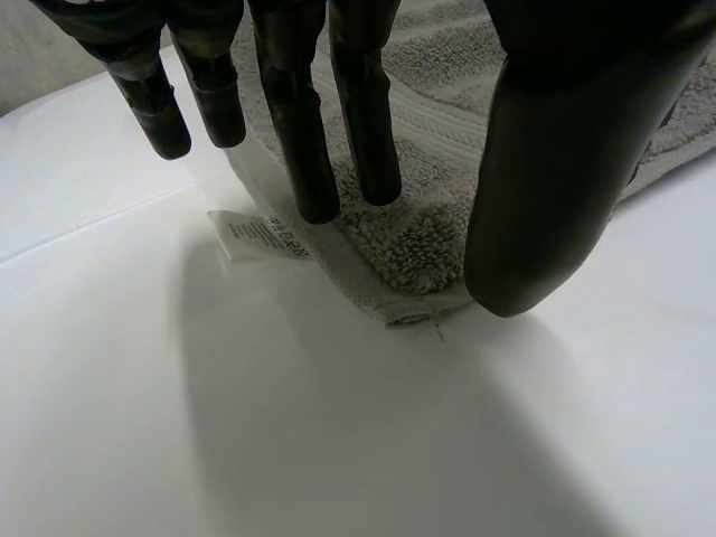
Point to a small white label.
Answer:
(262, 236)

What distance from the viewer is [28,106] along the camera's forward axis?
609 millimetres
